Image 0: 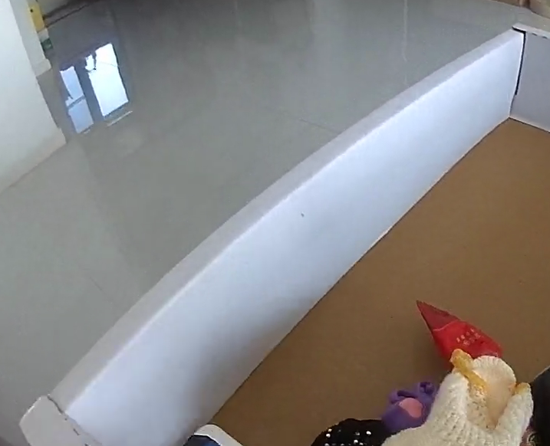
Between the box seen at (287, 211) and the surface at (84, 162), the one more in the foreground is the box seen at (287, 211).
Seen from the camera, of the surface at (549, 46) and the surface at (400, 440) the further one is the surface at (549, 46).
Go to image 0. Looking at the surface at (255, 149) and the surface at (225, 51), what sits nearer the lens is the surface at (255, 149).
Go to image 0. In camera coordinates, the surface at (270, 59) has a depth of 202 centimetres.
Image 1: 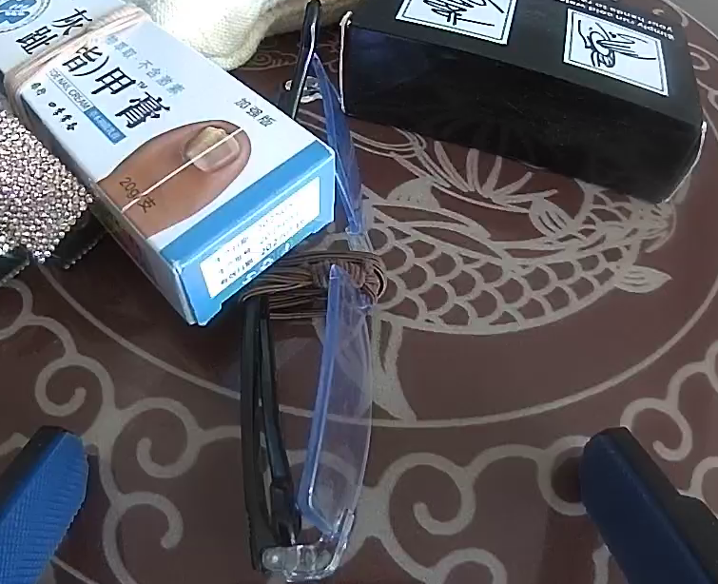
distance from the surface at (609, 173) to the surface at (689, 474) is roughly 9 centimetres
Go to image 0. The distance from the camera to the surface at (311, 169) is 24 centimetres.
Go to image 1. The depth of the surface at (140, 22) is 13 centimetres.
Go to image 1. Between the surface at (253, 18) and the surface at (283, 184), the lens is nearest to the surface at (283, 184).
